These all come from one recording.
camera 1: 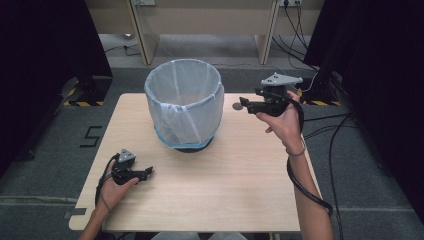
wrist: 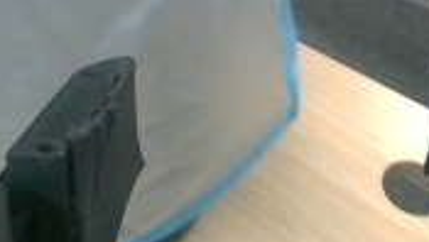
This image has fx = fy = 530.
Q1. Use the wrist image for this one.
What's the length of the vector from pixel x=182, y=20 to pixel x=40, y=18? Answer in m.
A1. Approximately 0.051 m

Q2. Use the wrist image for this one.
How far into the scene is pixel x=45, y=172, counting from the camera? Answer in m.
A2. Approximately 0.070 m

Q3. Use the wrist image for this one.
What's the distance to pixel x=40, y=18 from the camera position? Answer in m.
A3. Approximately 0.159 m

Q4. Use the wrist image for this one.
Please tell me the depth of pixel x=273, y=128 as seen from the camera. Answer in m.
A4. Approximately 0.310 m

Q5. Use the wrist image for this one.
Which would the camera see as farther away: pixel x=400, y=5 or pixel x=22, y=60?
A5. Pixel x=400, y=5

